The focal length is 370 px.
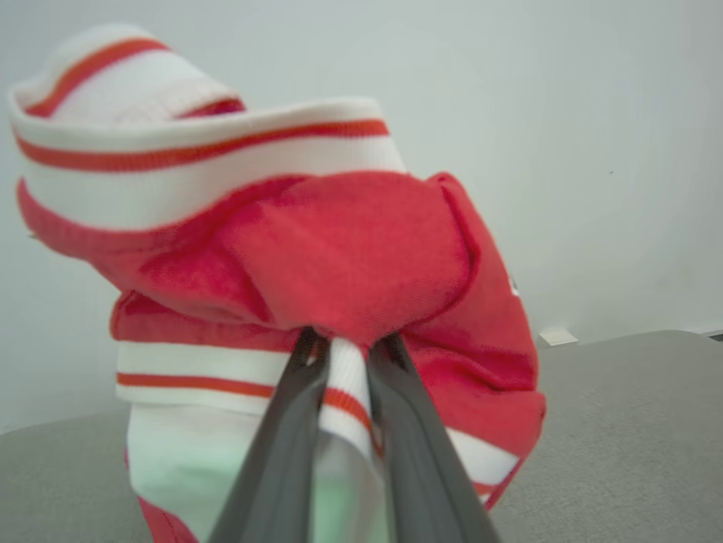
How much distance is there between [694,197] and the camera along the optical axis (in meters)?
0.707

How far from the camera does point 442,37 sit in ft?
1.475

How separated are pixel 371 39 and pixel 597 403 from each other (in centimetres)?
49.4

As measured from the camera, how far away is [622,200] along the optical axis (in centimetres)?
66.1

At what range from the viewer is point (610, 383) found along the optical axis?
473 millimetres

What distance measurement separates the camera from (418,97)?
18.83 inches

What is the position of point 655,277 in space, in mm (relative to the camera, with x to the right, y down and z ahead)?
(618, 12, 799)

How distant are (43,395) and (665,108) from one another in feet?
3.541

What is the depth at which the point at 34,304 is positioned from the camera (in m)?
0.468

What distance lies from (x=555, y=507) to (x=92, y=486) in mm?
379

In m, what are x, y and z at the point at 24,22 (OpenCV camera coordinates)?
(-0.335, -0.249, 0.327)

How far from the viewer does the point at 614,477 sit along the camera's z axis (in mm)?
344

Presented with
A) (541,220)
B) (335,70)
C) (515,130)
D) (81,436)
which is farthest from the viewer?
(541,220)

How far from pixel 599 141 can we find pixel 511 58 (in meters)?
0.216

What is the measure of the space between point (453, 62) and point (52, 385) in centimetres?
74.4

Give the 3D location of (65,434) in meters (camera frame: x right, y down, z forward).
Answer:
(-0.280, 0.155, 0.331)

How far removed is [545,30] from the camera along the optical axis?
0.479m

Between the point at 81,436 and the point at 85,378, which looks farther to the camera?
the point at 85,378

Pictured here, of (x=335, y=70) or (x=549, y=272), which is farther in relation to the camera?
(x=549, y=272)

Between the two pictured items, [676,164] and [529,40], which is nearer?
[529,40]

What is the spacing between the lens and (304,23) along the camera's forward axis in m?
0.402

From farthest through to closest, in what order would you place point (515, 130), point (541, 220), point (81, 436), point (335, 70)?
point (541, 220)
point (515, 130)
point (335, 70)
point (81, 436)

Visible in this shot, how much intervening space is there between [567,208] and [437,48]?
354 millimetres
